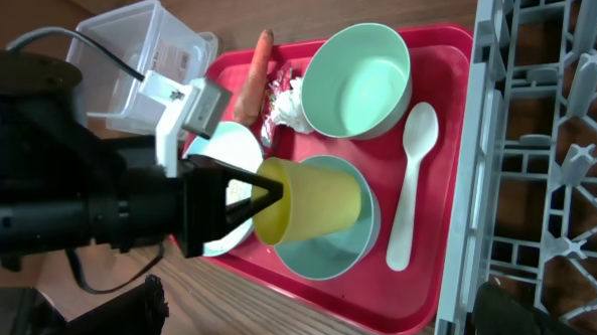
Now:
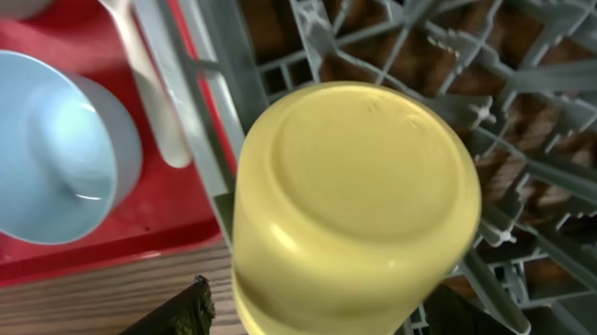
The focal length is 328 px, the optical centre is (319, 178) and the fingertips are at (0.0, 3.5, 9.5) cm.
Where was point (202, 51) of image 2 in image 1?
[471, 219]
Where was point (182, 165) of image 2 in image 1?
[398, 269]
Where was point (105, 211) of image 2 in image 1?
[342, 271]
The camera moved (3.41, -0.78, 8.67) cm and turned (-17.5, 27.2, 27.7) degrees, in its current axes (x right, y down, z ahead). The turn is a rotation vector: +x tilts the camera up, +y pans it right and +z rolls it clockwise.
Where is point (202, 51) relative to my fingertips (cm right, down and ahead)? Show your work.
In image 1: (471, 219)
Lens distortion: small
Without the rotation = (471, 219) rotated by (17.5, -27.2, -27.7) degrees = (290, 86)
Parallax in x = 290 - 202 = 88 px
Pixels from centre = 290 - 319 = -29 px
Depth = (focal length * move right - pixels from centre * move ahead) / parallax = (328 * 3.41 - (-29) * 8.67) / 88 = (1118.48 - (-251.43)) / 88 = 1369.91 / 88 = 15.6 cm
Right of the camera = (x - centre x) * depth / focal length = (202 - 319) * 15.6 / 328 = -5.6 cm
Down from the camera = (y - centre y) * depth / focal length = (51 - 178) * 15.6 / 328 = -6.0 cm
Offset = (right, down, depth) - fingertips = (-5.6, -6.0, 15.6) - (0.0, 3.5, 9.5) = (-5.6, -9.5, 6.1) cm
Would the fingertips close on that exact spot? no
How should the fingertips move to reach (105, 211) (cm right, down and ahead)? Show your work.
In image 1: (342, 271)
Lens distortion: small
Without the rotation = (342, 271) rotated by (17.5, -27.2, -27.7) degrees = (205, 190)
Parallax in x = 205 - 105 = 100 px
Pixels from centre = 205 - 319 = -114 px
Depth = (focal length * move right - pixels from centre * move ahead) / parallax = (328 * 3.41 - (-114) * 8.67) / 100 = (1118.48 - (-988.38)) / 100 = 2106.86 / 100 = 21.1 cm
Right of the camera = (x - centre x) * depth / focal length = (105 - 319) * 21.1 / 328 = -13.8 cm
Down from the camera = (y - centre y) * depth / focal length = (211 - 178) * 21.1 / 328 = 2.1 cm
Offset = (right, down, depth) - fingertips = (-13.8, 2.1, 21.1) - (0.0, 3.5, 9.5) = (-13.8, -1.4, 11.6) cm
Would the fingertips close on that exact spot? no
